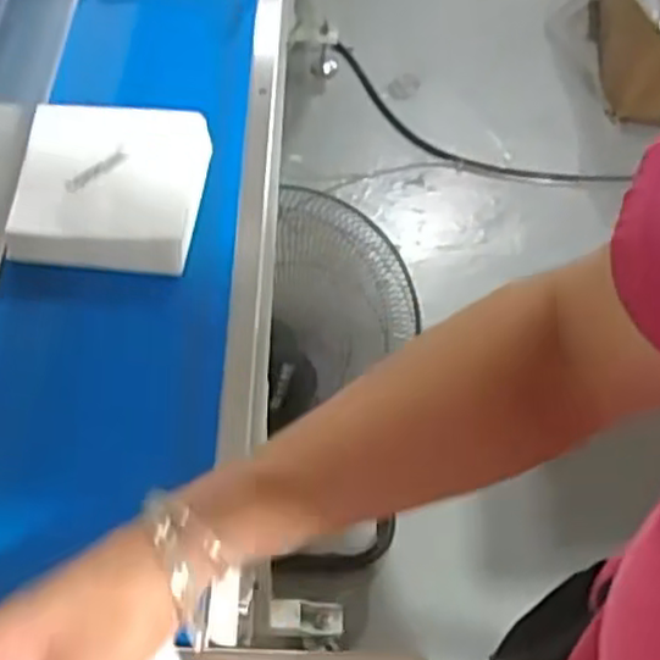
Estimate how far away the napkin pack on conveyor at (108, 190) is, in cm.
58.3
